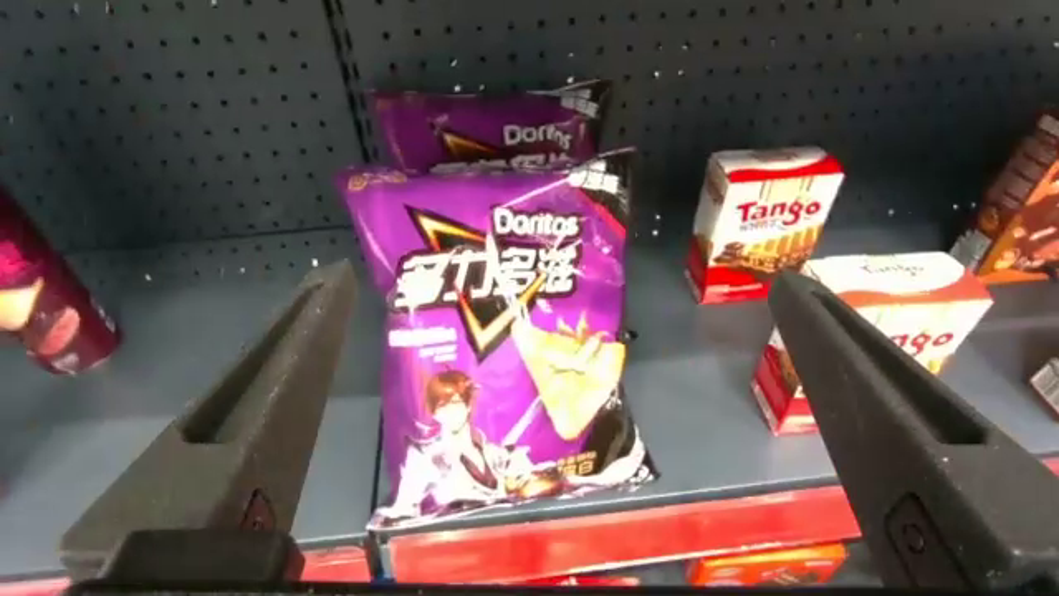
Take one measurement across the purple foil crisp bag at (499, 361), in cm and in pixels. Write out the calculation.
Real size ≈ 21.3 cm
Edge pixels: (485, 173), (510, 501)
Size in pixels = √((510 − 485)² + (501 − 173)²) = 329 px
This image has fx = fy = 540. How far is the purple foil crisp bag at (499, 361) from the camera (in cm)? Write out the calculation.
Distance = focal length × real size ÷ size in pixels = 540 × 21.3 ÷ 329 = 35.0 cm
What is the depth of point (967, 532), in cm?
6.9
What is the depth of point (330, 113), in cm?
46.7
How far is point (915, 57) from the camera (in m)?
0.480
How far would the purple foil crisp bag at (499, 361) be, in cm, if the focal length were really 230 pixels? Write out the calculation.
Distance = focal length × real size ÷ size in pixels = 230 × 21.3 ÷ 329 = 14.9 cm
